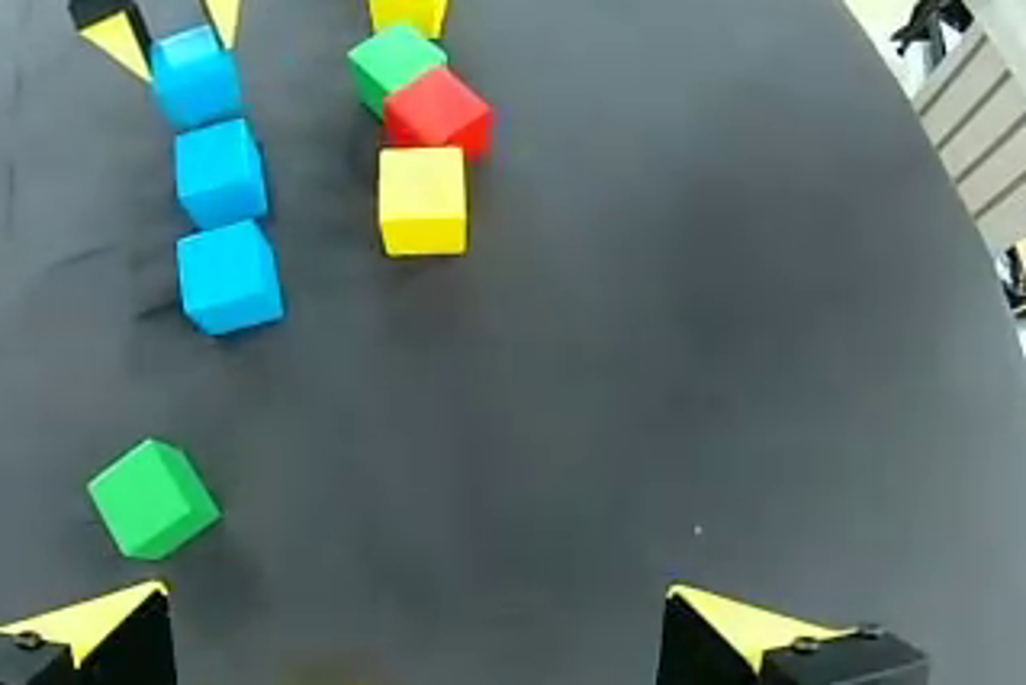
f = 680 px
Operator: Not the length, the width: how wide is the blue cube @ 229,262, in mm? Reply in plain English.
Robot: The real-world width of the blue cube @ 229,262 is close to 36mm.
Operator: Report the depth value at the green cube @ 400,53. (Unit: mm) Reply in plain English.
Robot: Looking through the camera, the green cube @ 400,53 is about 257mm away.
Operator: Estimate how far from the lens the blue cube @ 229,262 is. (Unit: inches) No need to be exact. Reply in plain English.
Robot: The z-distance from the camera to the blue cube @ 229,262 is 9in.
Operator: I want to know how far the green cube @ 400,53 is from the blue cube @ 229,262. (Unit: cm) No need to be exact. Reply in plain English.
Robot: From the green cube @ 400,53 to the blue cube @ 229,262 it is 11cm.
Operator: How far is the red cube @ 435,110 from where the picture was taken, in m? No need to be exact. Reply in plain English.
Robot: The red cube @ 435,110 has a depth from the camera of 0.25m.
